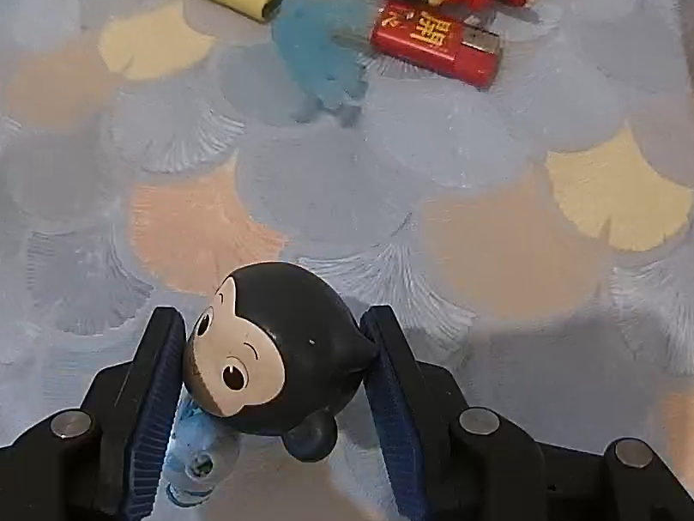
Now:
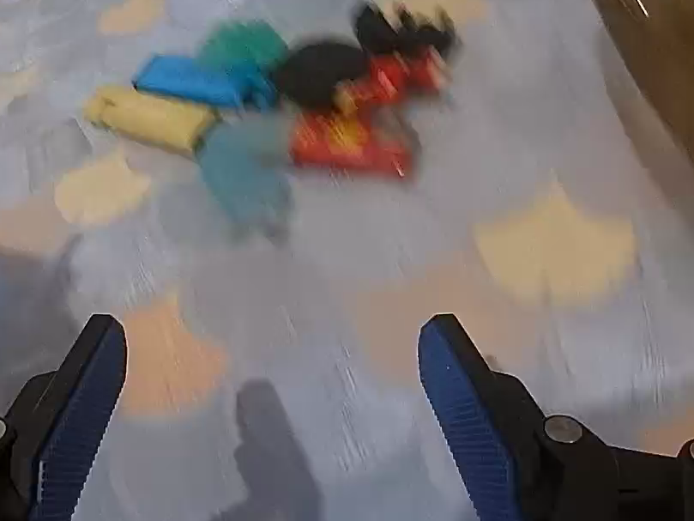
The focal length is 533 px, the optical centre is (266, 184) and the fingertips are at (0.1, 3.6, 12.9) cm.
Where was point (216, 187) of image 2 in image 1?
[286, 57]
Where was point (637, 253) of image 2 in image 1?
[692, 214]
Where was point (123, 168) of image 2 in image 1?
[180, 23]
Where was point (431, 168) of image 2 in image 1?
[513, 80]
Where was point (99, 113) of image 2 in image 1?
out of view
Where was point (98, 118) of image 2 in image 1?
out of view
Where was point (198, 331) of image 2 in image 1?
[257, 212]
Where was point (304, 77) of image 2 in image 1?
out of view
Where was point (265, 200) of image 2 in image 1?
[339, 79]
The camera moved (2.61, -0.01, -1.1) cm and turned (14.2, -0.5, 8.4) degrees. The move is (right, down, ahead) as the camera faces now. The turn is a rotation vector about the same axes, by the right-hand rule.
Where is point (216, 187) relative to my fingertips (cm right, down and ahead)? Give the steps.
Match in image 1: (286, 57)
Lens distortion: small
Without the rotation = (286, 57) rotated by (-14.2, 0.5, -8.4) degrees = (281, 189)
Disparity in x = 281 - 216 = 65 px
Pixels from centre = 281 - 266 = 15 px
Depth = (focal length * move right - pixels from centre * move ahead) / disparity = (533 * 2.61 - 15 * (-1.1)) / 65 = (1391.13 - (-16.5)) / 65 = 1407.63 / 65 = 21.7 cm
Right of the camera = (x - centre x) * depth / focal length = (216 - 266) * 21.7 / 533 = -2.0 cm
Down from the camera = (y - centre y) * depth / focal length = (187 - 184) * 21.7 / 533 = 0.1 cm
From the fingertips = (right, down, depth) - fingertips = (-2.0, 0.1, 21.7) - (0.1, 3.6, 12.9) = (-2.1, -3.5, 8.8) cm
Between the fingers? no
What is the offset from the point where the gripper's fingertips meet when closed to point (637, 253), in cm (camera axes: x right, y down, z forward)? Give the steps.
Match in image 1: (692, 214)
Lens distortion: too large to triangulate
Depth ≈ 14.5 cm
Right of the camera ≈ 12.4 cm
Down from the camera ≈ 2.3 cm
From the fingertips = (right, down, depth) - fingertips = (12.4, 2.3, 14.5) - (0.1, 3.6, 12.9) = (12.3, -1.3, 1.6) cm
Between the fingers? no
